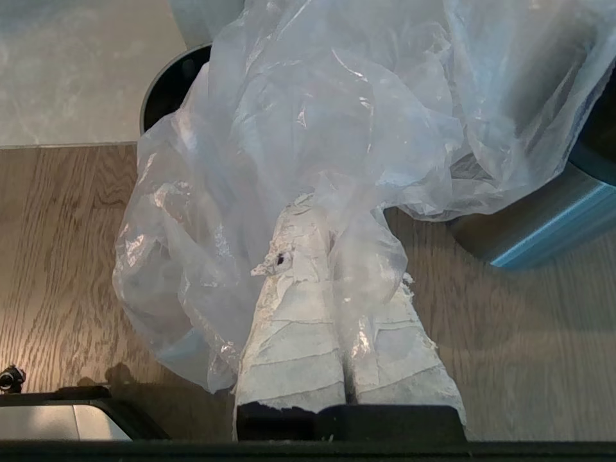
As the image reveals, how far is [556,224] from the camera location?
0.554 metres

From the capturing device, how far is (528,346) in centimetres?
67.3

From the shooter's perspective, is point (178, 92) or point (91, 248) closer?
point (178, 92)

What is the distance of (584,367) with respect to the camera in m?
0.665

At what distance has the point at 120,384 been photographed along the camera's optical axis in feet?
2.146

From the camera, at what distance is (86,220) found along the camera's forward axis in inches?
29.10

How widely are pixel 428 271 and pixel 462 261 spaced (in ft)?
0.204

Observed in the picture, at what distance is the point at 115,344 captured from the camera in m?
0.673

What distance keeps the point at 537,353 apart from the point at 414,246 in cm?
25.2

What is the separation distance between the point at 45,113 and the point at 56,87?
6.4 centimetres

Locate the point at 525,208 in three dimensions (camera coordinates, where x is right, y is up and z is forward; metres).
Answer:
(0.284, 0.030, 0.554)

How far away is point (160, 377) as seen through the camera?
65.5cm

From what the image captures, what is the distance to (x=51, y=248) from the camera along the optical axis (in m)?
0.723

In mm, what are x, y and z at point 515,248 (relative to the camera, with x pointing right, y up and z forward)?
(315, -27, 644)

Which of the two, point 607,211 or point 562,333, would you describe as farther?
point 562,333

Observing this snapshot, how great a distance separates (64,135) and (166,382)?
52.2cm

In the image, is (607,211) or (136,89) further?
(136,89)
